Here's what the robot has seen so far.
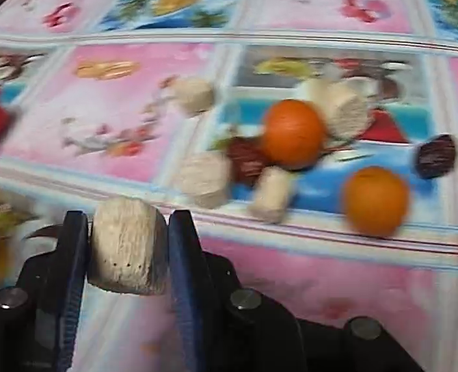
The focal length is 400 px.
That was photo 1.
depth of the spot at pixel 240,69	0.251 m
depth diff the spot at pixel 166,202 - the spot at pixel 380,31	-0.062 m
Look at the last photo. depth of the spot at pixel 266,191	0.171 m
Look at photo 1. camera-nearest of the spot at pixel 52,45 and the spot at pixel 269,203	The spot at pixel 269,203
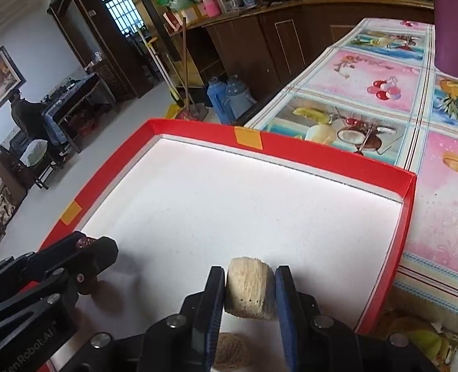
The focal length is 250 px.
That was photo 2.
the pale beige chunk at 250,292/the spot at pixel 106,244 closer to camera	The pale beige chunk at 250,292
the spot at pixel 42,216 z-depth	2.230 m
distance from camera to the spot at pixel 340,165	0.149 m
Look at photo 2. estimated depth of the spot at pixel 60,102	2.649 m
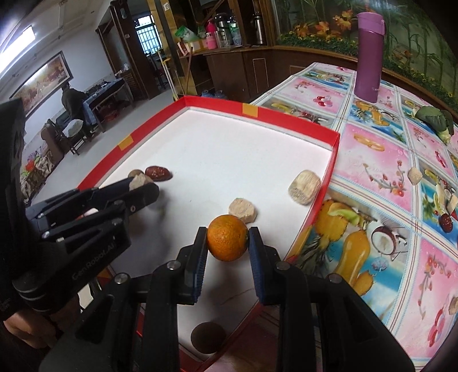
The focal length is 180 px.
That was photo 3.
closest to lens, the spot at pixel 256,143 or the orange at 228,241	The orange at 228,241
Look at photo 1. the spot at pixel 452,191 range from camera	0.175 m
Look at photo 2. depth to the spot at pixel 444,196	0.126 m
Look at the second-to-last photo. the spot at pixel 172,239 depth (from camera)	0.176 m
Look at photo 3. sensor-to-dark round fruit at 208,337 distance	0.082 m
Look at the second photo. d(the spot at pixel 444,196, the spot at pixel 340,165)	0.082 m
